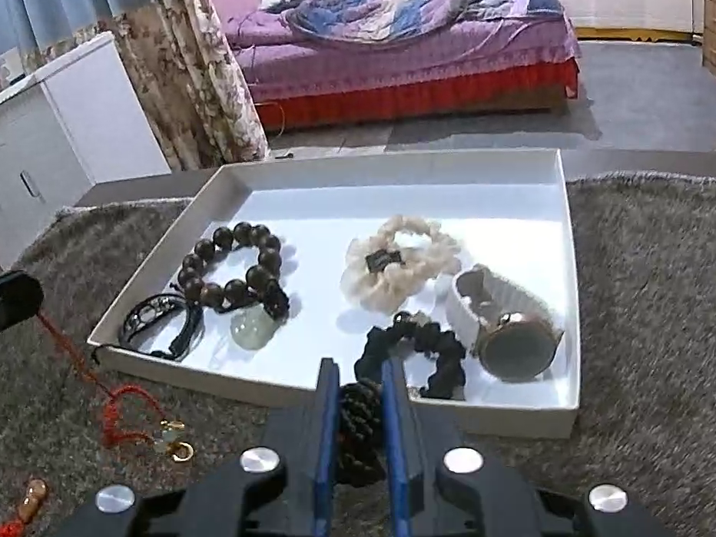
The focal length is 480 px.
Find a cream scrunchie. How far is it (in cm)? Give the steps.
Location: (384, 291)
Edges: (344, 294), (443, 232)
Span in the image = √((443 - 344)² + (294 - 232)²) = 117 px
Actual span ≈ 8.4 cm
Depth = focal length × actual span / span in the image = 480 × 8.4 / 117 = 34.5 cm
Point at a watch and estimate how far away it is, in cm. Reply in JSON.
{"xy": [503, 323], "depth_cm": 23.6}
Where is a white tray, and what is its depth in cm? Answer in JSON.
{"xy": [503, 204], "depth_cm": 37.6}
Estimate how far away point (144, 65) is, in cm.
144.8
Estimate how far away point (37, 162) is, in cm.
115.3
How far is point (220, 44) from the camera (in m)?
1.491
